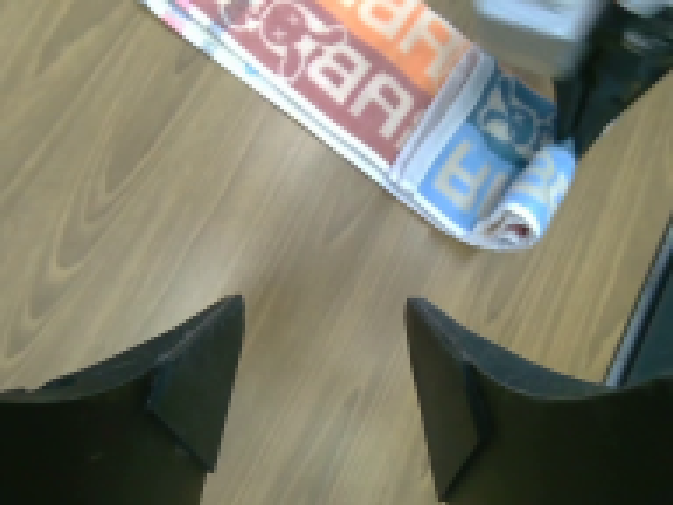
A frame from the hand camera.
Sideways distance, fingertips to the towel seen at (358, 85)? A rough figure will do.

right: 2 centimetres

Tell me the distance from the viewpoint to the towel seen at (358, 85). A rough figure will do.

approximately 30 centimetres

